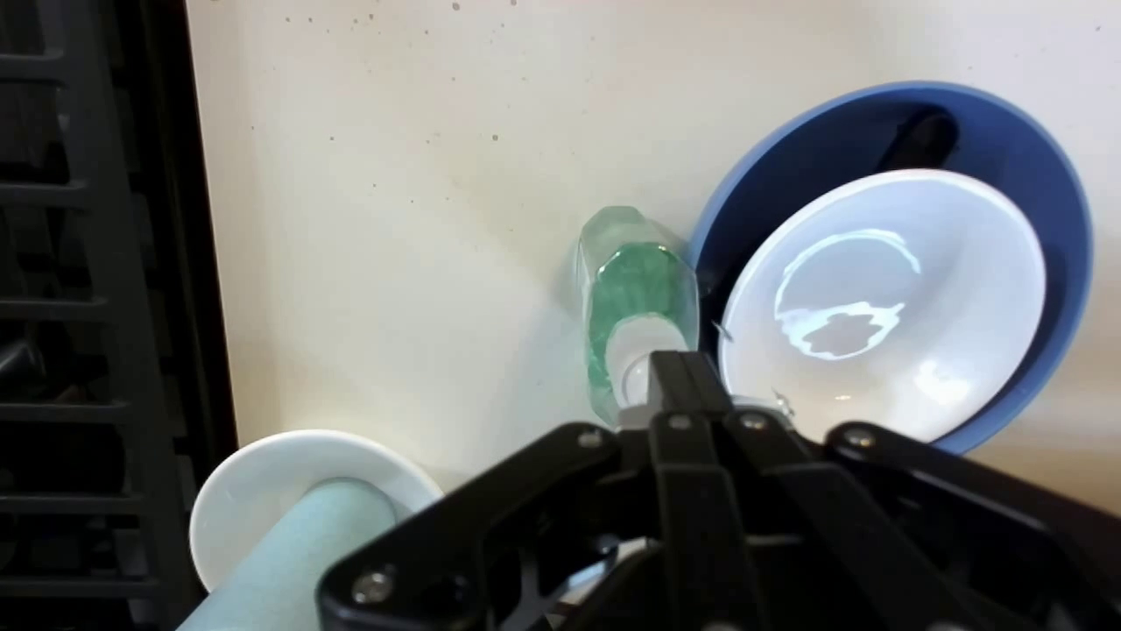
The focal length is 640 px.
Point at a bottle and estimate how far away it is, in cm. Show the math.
Location: (645, 280)
Opposite edges: (584, 320), (698, 304)
Span in pixels = √((698 − 584)² + (320 − 304)²) = 115 px
Physical span ≈ 4.2 cm
Distance from the camera = focal length × physical span ÷ span in pixels = 640 × 4.2 ÷ 115 = 23.4 cm
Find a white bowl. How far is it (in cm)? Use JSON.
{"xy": [884, 298], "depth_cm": 29.8}
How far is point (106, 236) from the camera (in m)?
0.285
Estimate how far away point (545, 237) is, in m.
0.322
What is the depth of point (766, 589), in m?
0.085
